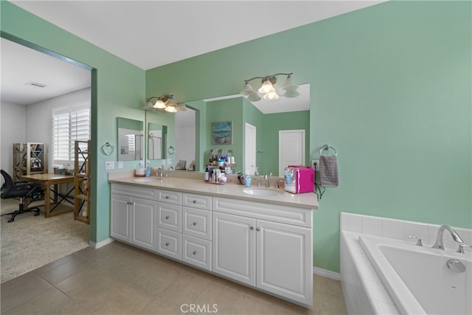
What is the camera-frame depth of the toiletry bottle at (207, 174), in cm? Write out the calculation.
Edges: (207, 165), (207, 181)
True span across the line of sight ~ 20.6 cm
Apparent span = 181 - 165 = 16 px
Focal length ~ 170 px
Depth = focal length * true span / apparent span = 170 * 20.6 / 16 = 218.9 cm
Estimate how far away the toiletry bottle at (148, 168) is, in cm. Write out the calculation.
Edges: (148, 160), (147, 177)
True span across the line of sight ~ 25.8 cm
Apparent span = sqrt((148 - 147)**2 + (177 - 160)**2) = 17 px
Depth = focal length * true span / apparent span = 170 * 25.8 / 17 = 258.0 cm
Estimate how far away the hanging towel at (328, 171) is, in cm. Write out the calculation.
Edges: (328, 155), (329, 187)
True span across the line of sight ~ 29.2 cm
Apparent span = sqrt((329 - 328)**2 + (187 - 155)**2) = 32 px
Depth = focal length * true span / apparent span = 170 * 29.2 / 32 = 155.1 cm
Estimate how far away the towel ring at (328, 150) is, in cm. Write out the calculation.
Edges: (319, 150), (336, 150)
True span across the line of sight ~ 17.4 cm
Apparent span = 336 - 319 = 17 px
Depth = focal length * true span / apparent span = 170 * 17.4 / 17 = 174.0 cm
